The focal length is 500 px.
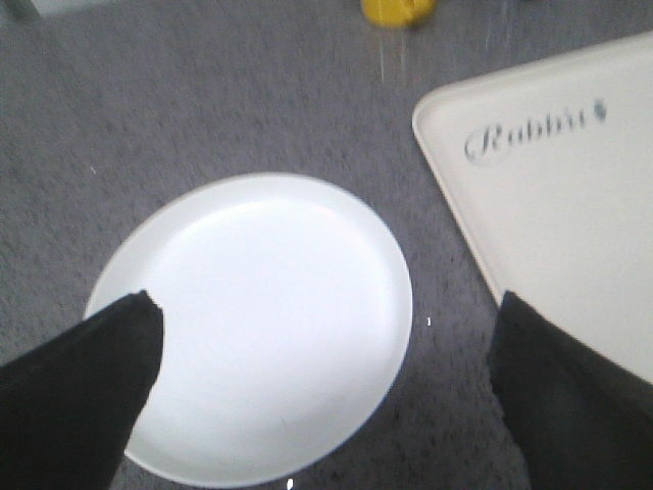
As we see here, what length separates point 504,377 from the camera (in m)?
0.099

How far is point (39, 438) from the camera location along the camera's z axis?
0.239 feet

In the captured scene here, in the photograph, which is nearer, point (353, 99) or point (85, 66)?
point (353, 99)

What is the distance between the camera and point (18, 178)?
1.296 feet

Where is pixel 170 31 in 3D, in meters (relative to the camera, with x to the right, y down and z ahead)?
(-0.149, -0.183, 0.481)

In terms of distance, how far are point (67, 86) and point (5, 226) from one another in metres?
0.151

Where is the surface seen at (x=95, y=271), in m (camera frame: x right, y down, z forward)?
(-0.155, 0.032, 0.336)

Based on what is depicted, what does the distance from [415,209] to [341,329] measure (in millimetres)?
93

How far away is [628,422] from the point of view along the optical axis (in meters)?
0.067

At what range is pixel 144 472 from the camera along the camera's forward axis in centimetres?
26.0

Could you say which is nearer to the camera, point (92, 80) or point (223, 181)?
point (223, 181)

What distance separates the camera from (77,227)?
359 mm

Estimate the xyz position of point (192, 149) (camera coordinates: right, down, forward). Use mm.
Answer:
(-104, -56, 386)

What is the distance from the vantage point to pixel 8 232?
1.198 feet

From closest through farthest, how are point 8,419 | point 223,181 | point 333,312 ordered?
point 8,419, point 333,312, point 223,181

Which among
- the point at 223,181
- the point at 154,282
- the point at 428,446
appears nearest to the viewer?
the point at 428,446

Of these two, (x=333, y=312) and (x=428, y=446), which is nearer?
(x=428, y=446)

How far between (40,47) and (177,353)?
37.8 centimetres

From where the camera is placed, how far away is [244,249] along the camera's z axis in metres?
0.326

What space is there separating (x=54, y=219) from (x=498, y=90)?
1.099 feet

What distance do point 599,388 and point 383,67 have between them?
36.5 cm

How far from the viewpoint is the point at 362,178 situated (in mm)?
345

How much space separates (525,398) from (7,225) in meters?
0.388
